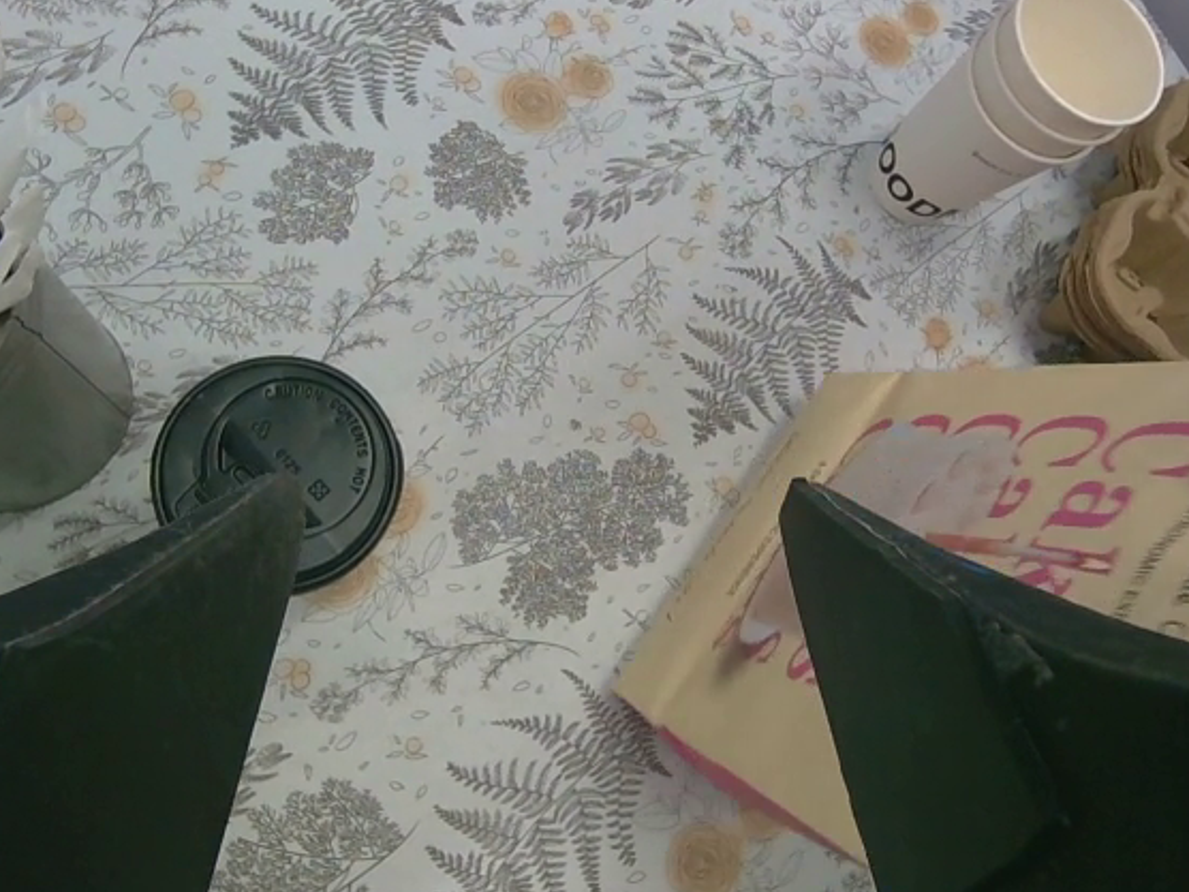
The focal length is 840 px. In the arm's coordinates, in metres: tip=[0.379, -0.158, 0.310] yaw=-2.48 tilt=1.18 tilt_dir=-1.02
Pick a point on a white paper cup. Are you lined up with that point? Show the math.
White paper cup: at (1083, 63)
Going straight down, the gripper lands at: (402, 590)
Gap right in the picture: about 0.315 m
Gap up in the picture: about 0.258 m
Picture right, in the arm's axes = (cos(yaw), sin(yaw)) = (cos(-2.48), sin(-2.48)) = (-0.789, -0.614)
Picture up, in the arm's axes = (-sin(yaw), cos(yaw)) = (0.614, -0.789)
Move = gap right * picture right + gap up * picture up = 0.315 * (-0.789, -0.614) + 0.258 * (0.614, -0.789) = (-0.090, -0.397) m
New position = tip + move = (0.379, -0.158) + (-0.090, -0.397) = (0.289, -0.555) m
Length of the move = sqrt((-0.090)^2 + (-0.397)^2) = 0.407 m
Lined up (within 0.02 m)? 0.407 >= 0.02, so no
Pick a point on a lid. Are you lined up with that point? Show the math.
Lid: at (294, 416)
Going straight down, the gripper lands at: (402, 590)
Gap right in the picture: about -0.053 m
Gap up in the picture: about 0.056 m
Picture right, in the arm's axes = (cos(yaw), sin(yaw)) = (cos(-2.48), sin(-2.48)) = (-0.789, -0.614)
Picture up, in the arm's axes = (-sin(yaw), cos(yaw)) = (0.614, -0.789)
Move = gap right * picture right + gap up * picture up = -0.053 * (-0.789, -0.614) + 0.056 * (0.614, -0.789) = (0.076, -0.012) m
New position = tip + move = (0.379, -0.158) + (0.076, -0.012) = (0.455, -0.170) m
Length of the move = sqrt(0.076^2 + (-0.012)^2) = 0.077 m
Lined up (within 0.02 m)? 0.077 >= 0.02, so no
